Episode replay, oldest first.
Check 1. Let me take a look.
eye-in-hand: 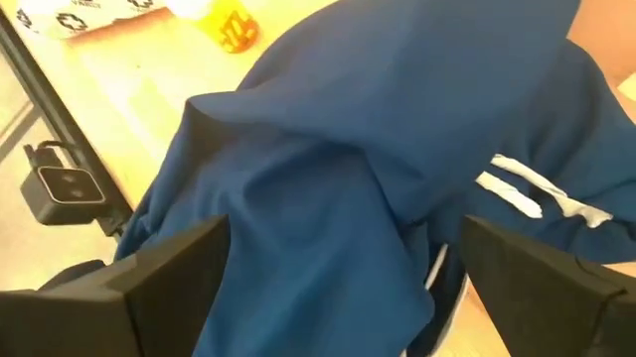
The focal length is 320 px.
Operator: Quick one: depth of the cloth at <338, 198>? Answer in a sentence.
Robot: It's about 13.2 cm away.
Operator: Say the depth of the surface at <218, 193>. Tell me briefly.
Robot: Roughly 15.3 cm.
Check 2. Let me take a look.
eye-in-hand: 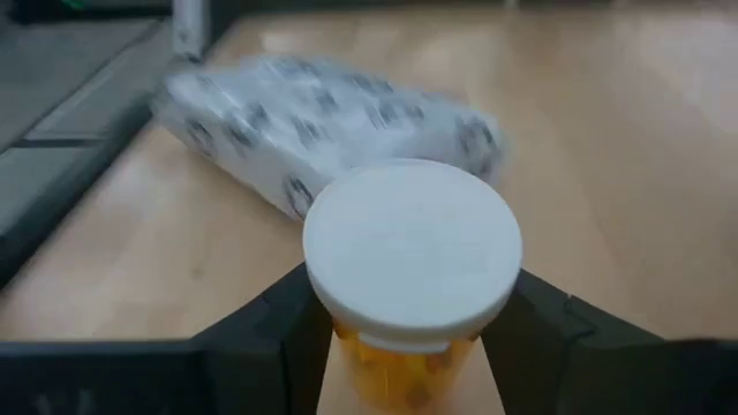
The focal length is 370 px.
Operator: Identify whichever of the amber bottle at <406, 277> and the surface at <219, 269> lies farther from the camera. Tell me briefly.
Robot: Looks like the surface at <219, 269>.
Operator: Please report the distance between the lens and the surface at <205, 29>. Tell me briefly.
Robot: Estimated at 37.6 cm.
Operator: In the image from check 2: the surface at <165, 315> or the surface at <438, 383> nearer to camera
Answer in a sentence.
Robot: The surface at <438, 383> is closer to the camera.
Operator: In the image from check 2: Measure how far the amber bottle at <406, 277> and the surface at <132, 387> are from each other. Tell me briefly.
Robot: 4.8 cm
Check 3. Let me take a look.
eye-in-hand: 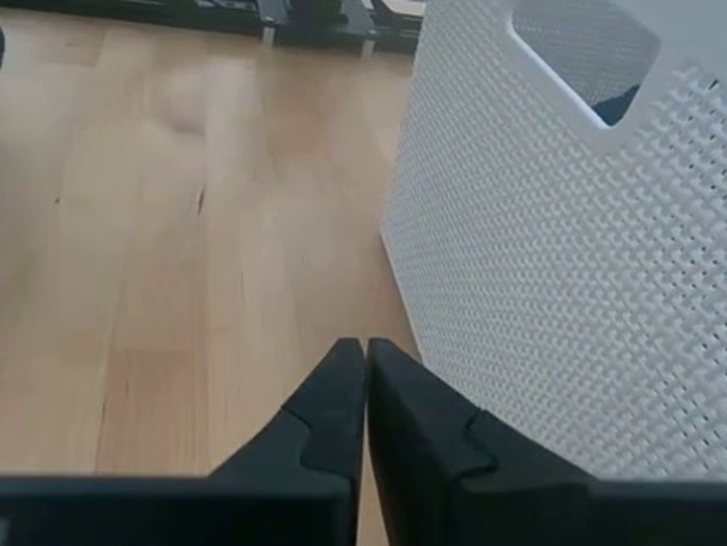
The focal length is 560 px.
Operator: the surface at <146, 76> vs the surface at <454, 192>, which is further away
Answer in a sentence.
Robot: The surface at <146, 76> sits farther back.
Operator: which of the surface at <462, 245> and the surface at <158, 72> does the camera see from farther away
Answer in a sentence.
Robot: My answer is the surface at <158, 72>.
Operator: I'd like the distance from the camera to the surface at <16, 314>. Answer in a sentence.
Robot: It's 25.8 cm away.
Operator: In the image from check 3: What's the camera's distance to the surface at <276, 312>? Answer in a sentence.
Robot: That's 30.3 cm.
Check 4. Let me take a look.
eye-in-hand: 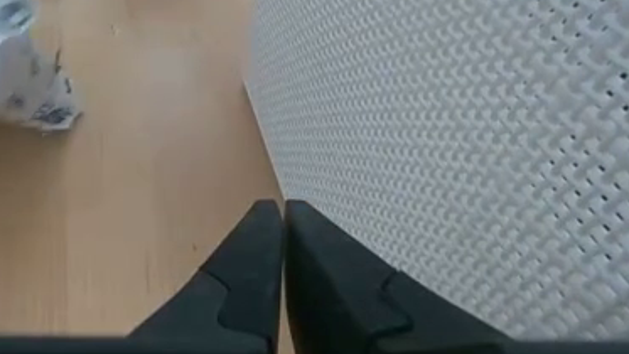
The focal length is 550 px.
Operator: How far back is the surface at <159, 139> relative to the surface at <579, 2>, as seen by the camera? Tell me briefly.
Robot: Close to 18.4 cm.
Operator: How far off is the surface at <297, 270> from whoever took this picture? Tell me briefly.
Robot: Roughly 8.9 cm from the viewpoint.
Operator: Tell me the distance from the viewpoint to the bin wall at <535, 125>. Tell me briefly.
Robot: 13.6 cm, roughly.
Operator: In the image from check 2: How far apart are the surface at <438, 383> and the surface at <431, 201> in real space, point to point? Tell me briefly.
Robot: Around 4.6 cm, point to point.
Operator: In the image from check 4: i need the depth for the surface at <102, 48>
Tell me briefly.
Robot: 34.4 cm, roughly.
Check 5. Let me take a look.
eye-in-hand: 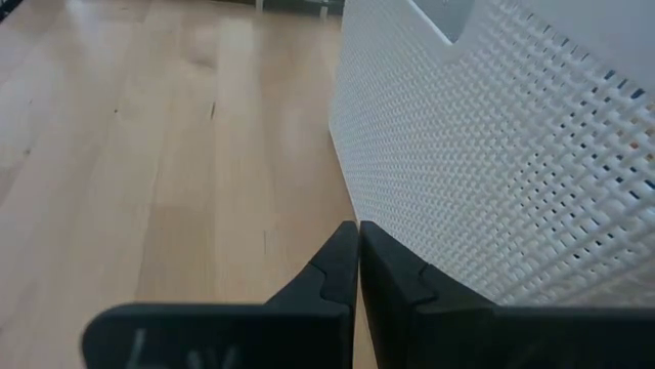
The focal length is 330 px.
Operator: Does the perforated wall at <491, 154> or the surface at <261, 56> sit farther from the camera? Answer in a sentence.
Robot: The surface at <261, 56> is further.
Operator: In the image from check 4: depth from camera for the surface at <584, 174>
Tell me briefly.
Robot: Somewhere near 12.6 cm.
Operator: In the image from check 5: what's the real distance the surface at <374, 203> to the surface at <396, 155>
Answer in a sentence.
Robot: I get 4.9 cm.
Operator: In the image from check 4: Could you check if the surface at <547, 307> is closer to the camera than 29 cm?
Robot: Yes
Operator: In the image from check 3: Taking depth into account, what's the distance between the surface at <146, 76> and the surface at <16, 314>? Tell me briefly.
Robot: About 27.9 cm apart.
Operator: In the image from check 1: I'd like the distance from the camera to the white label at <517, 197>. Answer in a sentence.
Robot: I'd estimate 15.6 cm.
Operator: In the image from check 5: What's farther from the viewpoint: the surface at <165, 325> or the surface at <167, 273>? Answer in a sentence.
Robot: The surface at <167, 273> is further away.
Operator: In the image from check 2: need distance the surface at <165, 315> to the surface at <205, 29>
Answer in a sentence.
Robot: I get 32.5 cm.
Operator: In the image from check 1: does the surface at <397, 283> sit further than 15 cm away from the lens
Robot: No
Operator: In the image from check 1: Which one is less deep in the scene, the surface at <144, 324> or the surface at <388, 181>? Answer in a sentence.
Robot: The surface at <144, 324> is in front.
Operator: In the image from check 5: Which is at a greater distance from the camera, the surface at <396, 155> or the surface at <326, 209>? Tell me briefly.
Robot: The surface at <326, 209>, by depth.
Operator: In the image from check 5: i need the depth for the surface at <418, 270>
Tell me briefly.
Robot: Somewhere near 7.0 cm.
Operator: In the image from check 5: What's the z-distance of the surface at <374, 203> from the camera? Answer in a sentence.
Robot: I'd say 24.2 cm.
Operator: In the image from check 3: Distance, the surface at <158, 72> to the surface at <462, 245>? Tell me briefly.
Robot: Looks like 35.2 cm.
